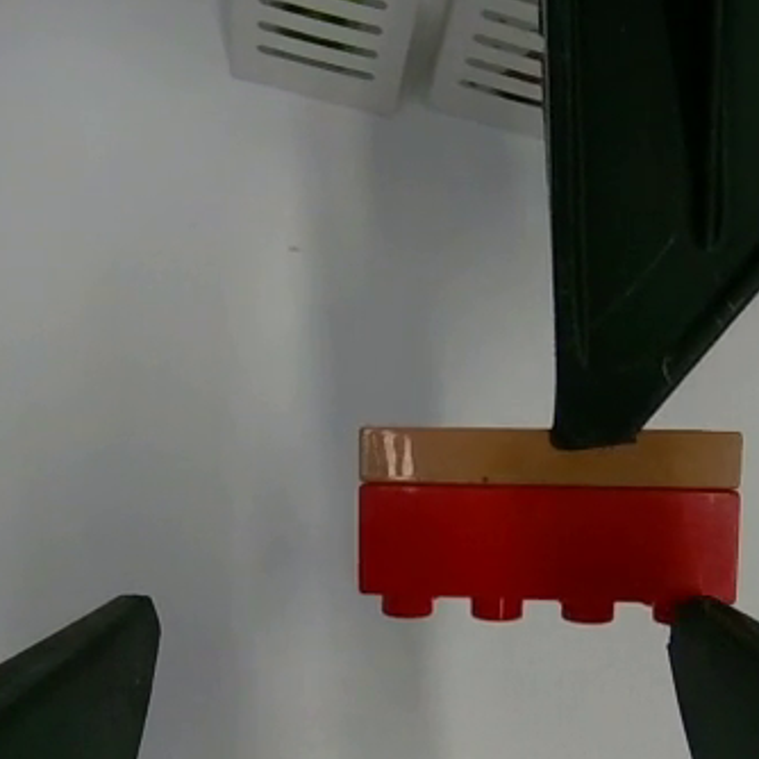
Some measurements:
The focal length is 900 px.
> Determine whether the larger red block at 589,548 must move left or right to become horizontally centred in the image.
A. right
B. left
B. left
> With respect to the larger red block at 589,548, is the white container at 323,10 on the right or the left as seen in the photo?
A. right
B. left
B. left
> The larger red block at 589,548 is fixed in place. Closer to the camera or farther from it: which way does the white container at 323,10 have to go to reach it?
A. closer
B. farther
A. closer
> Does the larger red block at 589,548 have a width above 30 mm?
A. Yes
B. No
B. No
